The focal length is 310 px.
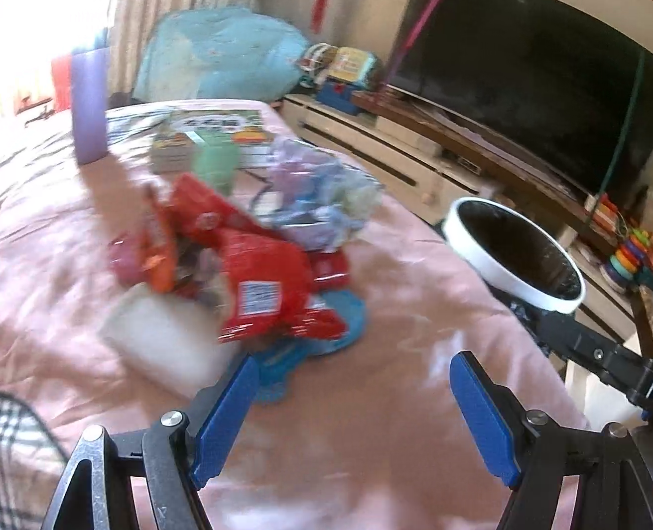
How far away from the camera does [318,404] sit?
165 millimetres

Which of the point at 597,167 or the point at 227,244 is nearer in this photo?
the point at 227,244

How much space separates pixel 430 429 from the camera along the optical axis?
16.0 centimetres

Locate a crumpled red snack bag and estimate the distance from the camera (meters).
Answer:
(260,277), 0.144 meters

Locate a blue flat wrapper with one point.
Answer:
(354, 317)

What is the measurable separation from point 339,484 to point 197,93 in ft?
5.019

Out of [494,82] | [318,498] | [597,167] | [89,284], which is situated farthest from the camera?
[494,82]

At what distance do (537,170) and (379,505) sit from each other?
120.5cm

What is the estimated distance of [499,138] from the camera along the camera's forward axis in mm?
995

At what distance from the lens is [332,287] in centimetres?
22.2

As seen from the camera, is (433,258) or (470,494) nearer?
(470,494)

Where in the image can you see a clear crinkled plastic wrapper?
(320,193)

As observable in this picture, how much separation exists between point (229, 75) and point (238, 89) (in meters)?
0.088

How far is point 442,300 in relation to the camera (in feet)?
0.803

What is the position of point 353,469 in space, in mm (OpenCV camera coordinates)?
(12, 108, 138)

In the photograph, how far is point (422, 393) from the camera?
0.585 ft

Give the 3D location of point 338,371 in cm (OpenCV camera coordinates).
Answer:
(0.7, 6.6, 18.4)

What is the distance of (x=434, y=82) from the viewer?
109.8 centimetres

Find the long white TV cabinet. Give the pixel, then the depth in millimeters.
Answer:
(379,153), 1185 millimeters

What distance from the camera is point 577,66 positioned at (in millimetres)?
636

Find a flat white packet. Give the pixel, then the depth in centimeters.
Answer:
(160, 337), 14.7 centimeters

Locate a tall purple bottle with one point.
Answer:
(88, 103)

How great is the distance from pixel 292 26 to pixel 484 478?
200.3 centimetres
